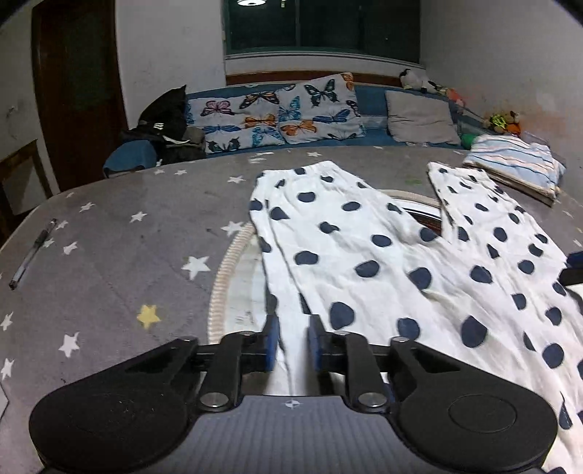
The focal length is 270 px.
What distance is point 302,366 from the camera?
5.28 inches

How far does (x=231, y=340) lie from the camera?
3.71 inches

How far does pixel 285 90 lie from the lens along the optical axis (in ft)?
5.043

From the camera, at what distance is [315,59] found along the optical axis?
2.005m

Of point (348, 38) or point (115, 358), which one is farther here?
point (348, 38)

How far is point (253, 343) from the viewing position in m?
0.100

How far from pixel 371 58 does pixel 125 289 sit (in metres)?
2.839

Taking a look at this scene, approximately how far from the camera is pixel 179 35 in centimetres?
128.9

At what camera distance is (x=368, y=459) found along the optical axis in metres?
0.043

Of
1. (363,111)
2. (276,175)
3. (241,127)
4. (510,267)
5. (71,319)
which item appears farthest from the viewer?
(363,111)

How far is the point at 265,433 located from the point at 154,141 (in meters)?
1.499

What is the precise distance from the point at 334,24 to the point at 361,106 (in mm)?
1210

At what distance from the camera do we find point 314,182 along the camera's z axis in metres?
0.282

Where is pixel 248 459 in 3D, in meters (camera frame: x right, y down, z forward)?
(-0.009, 0.042, 0.044)

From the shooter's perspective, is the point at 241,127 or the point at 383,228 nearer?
the point at 383,228

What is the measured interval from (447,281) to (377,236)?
69 millimetres

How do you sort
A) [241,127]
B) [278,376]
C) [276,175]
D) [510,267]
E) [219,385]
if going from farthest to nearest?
[241,127] > [276,175] > [510,267] > [278,376] > [219,385]

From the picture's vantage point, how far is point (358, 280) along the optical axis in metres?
0.185

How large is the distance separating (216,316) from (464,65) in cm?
282.1

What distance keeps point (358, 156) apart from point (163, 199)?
1.004ft

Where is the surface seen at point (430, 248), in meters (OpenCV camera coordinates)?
(0.118, -0.006, 0.211)

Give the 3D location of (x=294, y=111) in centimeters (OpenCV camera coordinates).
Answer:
(0.9, -93.4, 158.8)
